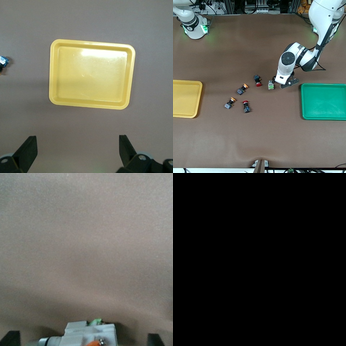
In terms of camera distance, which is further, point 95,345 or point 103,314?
point 103,314

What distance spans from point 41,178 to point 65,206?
23 millimetres

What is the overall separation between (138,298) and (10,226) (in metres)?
0.098

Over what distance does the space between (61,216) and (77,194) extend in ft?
0.057

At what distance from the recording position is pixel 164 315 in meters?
0.152

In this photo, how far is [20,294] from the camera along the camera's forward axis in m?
0.162

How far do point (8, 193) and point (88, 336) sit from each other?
0.105 m

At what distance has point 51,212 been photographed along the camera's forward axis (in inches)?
5.76

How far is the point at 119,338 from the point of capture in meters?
0.161

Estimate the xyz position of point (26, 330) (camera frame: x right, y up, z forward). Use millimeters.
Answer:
(-44, -53, 168)

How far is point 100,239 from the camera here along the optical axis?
0.479 feet

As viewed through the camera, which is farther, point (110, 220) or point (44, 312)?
point (44, 312)

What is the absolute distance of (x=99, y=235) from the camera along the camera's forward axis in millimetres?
145

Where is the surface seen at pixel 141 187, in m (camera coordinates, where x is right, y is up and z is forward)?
(0.034, 0.044, 0.136)

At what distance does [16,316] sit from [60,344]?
0.047 m

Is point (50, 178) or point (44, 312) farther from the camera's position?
point (44, 312)

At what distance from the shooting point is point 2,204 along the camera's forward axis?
0.149 m

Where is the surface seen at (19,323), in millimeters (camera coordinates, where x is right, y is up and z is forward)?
(-49, -47, 167)

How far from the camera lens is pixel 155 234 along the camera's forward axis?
0.462 ft

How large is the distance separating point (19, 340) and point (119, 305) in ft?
0.236

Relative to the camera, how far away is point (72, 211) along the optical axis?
144mm
